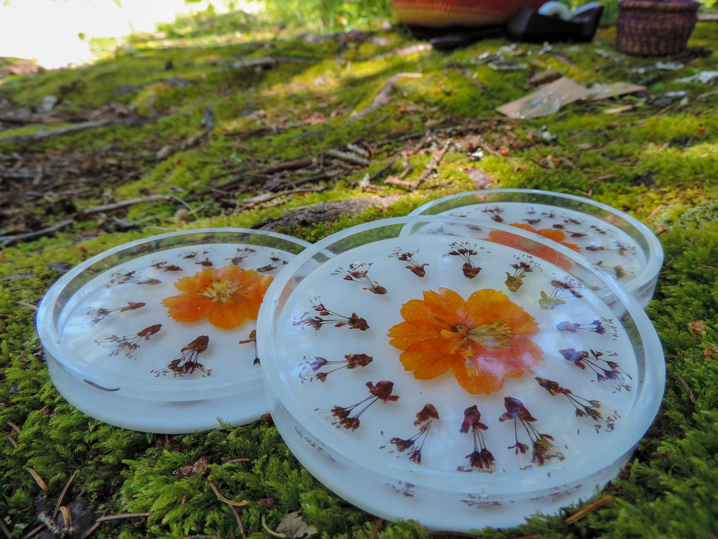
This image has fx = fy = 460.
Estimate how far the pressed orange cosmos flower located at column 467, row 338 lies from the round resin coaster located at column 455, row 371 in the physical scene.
About 11 millimetres
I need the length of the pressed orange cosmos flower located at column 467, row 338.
About 40 millimetres
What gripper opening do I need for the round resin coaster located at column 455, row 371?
About 102 millimetres
